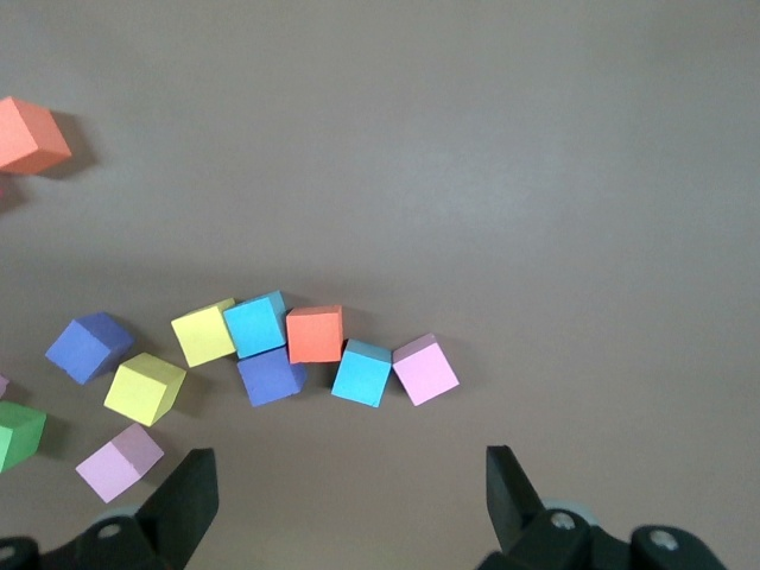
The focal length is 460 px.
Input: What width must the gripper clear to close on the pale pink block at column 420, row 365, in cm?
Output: 6.0cm
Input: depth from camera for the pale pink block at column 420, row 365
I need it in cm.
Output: 54.8cm
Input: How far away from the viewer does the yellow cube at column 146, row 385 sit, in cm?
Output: 55.4cm
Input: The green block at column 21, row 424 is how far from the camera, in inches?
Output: 22.7in
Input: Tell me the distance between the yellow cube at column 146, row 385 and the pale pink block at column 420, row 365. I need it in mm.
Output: 333mm
